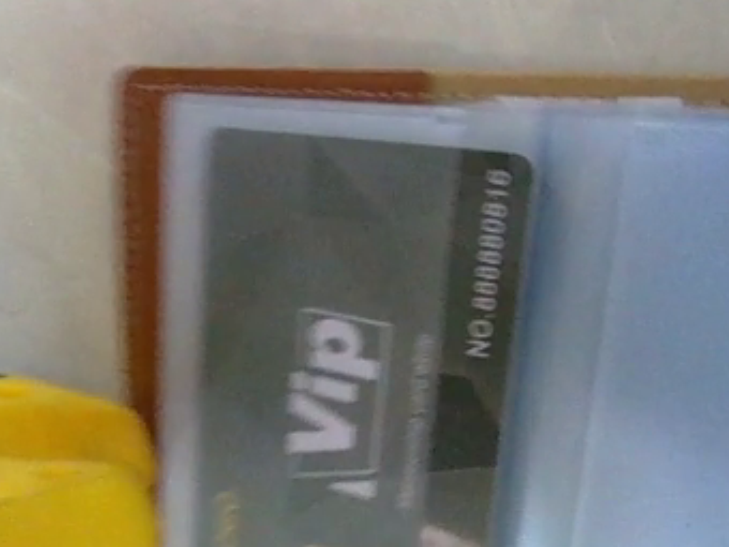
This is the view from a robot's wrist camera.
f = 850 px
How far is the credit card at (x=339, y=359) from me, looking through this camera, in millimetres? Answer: 138 millimetres
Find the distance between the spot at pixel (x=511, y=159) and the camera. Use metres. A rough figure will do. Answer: 0.13 metres
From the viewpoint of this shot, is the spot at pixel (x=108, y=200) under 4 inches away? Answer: no
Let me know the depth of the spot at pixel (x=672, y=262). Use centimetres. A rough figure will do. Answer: 12 centimetres
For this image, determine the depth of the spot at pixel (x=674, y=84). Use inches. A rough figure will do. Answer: 5 inches
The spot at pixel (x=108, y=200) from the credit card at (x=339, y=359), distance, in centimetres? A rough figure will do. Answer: 6 centimetres
